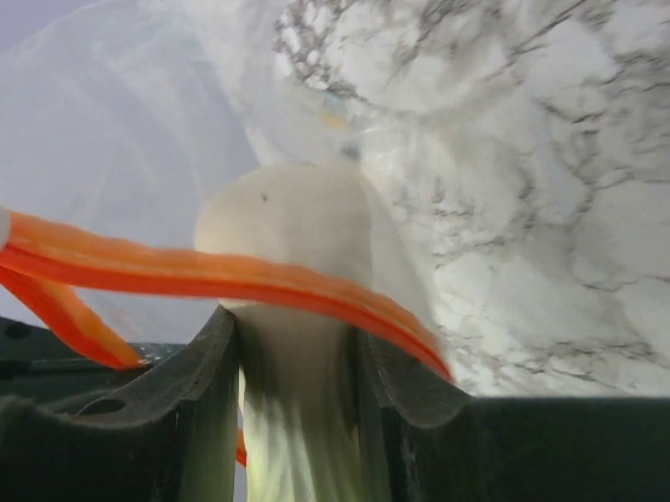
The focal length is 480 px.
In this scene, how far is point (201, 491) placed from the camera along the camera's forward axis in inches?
3.20

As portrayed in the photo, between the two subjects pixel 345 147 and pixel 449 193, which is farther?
pixel 345 147

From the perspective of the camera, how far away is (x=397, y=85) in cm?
30.7

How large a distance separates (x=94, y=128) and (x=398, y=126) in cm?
45.7

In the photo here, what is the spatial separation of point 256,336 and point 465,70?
0.19 meters

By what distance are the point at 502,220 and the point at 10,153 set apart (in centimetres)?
61.8

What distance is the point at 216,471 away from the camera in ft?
0.31

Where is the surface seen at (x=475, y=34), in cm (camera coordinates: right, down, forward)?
(6.8, -10.6, 23.2)

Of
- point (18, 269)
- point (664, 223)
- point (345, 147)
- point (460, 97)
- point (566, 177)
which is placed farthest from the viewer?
point (345, 147)

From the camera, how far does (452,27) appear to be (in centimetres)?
24.2

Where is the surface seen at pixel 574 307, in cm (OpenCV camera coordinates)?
(13.4, 3.1, 26.7)

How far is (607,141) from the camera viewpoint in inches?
7.83

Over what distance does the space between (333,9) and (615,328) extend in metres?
0.27

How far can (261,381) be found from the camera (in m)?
0.13

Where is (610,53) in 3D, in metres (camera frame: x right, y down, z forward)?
(0.104, -0.075, 0.180)

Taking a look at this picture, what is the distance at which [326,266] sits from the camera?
130 mm

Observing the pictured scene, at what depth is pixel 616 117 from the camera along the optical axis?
19.1 cm

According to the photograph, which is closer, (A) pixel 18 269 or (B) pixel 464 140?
(A) pixel 18 269

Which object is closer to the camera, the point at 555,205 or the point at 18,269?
the point at 18,269

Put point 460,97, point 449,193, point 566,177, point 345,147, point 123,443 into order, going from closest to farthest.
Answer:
point 123,443
point 566,177
point 460,97
point 449,193
point 345,147

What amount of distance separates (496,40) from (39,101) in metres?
0.61

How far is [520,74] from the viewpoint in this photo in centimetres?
22.0

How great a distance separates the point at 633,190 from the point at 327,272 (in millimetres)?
149
